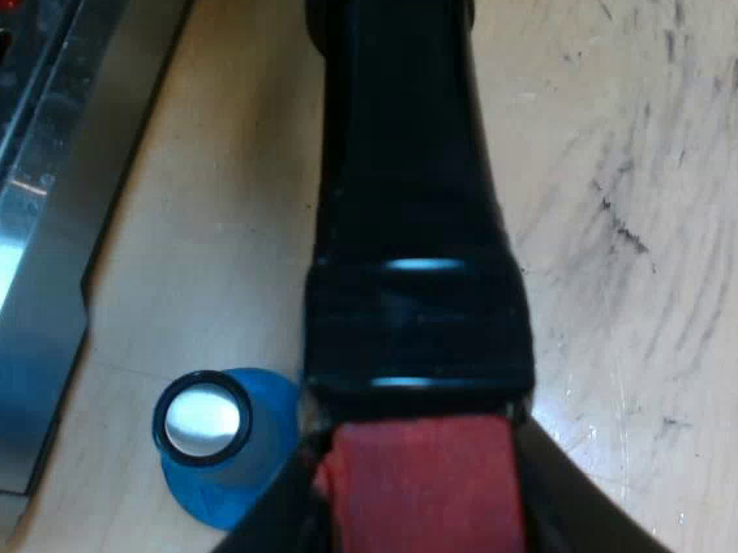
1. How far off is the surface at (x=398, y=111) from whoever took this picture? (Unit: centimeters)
11 centimetres
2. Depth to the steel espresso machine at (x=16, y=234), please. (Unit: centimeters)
23 centimetres
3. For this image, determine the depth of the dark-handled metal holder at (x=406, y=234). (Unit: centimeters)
10 centimetres
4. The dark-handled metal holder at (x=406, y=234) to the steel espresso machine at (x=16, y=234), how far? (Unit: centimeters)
17 centimetres
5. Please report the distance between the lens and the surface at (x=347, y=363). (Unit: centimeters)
9 centimetres
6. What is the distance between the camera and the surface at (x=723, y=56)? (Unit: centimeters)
30 centimetres
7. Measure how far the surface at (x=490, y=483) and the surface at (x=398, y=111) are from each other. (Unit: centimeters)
5 centimetres
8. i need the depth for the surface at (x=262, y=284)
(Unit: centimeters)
28 centimetres
